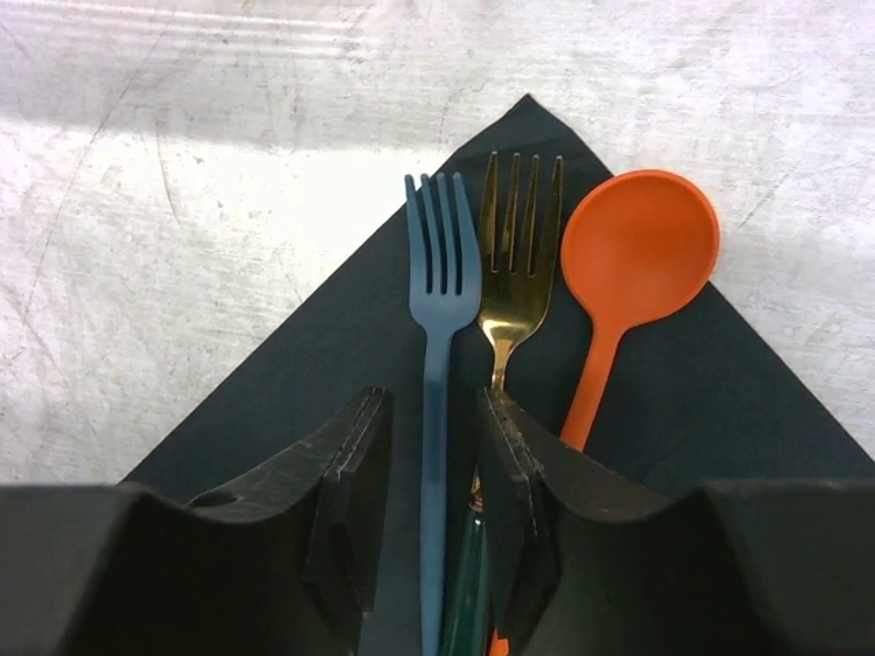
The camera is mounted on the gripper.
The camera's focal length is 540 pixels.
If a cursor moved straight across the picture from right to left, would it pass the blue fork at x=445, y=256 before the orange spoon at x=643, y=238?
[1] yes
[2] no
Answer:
[2] no
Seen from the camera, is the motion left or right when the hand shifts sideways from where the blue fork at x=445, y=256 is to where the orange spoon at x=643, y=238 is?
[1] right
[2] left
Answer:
[1] right
